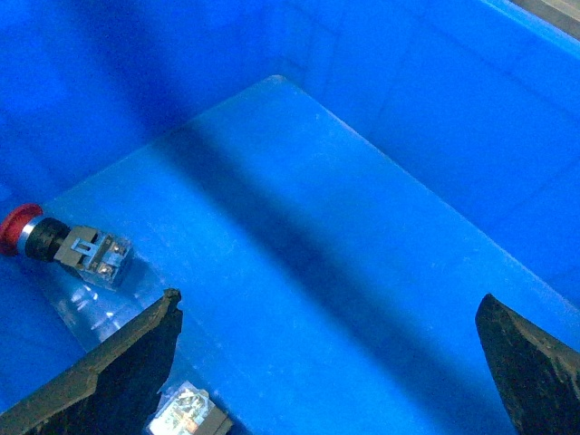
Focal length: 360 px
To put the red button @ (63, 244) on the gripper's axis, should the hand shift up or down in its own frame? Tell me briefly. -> Go down.
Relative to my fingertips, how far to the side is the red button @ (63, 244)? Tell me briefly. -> It comes to 17.1 centimeters left.
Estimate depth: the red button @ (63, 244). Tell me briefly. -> Estimated at 24.7 centimeters.
